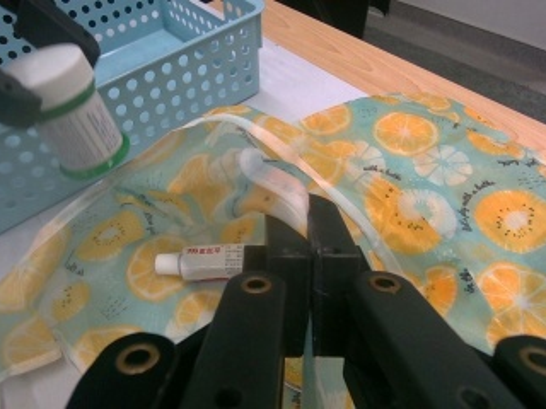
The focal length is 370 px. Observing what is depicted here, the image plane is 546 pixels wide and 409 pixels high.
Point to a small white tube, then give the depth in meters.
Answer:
[202, 259], 0.232 meters

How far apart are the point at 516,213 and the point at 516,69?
4.766 feet

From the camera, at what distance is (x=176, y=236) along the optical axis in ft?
0.816

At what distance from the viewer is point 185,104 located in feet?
1.029

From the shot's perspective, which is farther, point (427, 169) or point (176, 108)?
point (176, 108)

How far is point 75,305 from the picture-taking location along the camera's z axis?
0.227m

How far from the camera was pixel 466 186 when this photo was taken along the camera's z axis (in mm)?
269

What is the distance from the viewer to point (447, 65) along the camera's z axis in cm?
143.4

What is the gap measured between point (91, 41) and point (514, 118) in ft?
1.176

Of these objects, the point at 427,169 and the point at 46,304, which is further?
the point at 427,169

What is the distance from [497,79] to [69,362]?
158.2cm

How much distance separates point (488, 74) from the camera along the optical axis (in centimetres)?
138.1

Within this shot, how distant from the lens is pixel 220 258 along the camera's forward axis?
231 mm

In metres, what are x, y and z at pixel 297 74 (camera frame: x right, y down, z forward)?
(0.025, -0.135, 0.383)

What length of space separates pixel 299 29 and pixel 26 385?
461 mm

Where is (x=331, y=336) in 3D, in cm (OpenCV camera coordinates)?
(1.3, 2.8, 8.0)

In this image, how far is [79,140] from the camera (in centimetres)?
17.9

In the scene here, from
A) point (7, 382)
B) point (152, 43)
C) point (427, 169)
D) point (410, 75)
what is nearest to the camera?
point (7, 382)

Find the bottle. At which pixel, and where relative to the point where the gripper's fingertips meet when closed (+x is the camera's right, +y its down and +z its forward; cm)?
(75, 106), offset (-9.5, -5.1, 5.2)

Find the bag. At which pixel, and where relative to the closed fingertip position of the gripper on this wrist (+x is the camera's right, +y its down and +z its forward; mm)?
[451, 171], offset (127, -31, 166)
